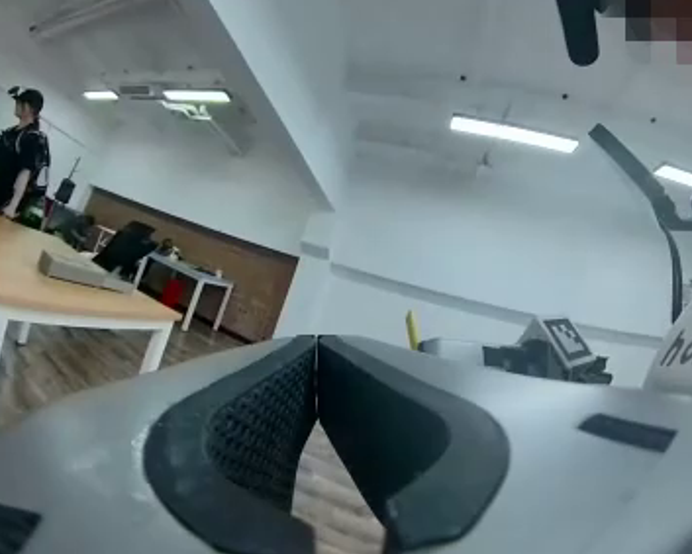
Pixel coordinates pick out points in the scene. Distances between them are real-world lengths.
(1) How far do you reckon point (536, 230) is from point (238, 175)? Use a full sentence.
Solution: Going straight from point (536, 230) to point (238, 175) covers 3.93 m.
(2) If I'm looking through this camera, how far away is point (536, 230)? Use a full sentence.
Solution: By my estimate, point (536, 230) is 3.19 m from the camera.
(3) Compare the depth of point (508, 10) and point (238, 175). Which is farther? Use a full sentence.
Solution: Seen from the camera, of point (508, 10) and point (238, 175) the further one is point (238, 175).
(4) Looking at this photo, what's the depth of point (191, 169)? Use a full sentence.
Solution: The range from the camera to point (191, 169) is 3.99 m.
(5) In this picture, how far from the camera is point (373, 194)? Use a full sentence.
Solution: The distance from the camera to point (373, 194) is 3.52 m.
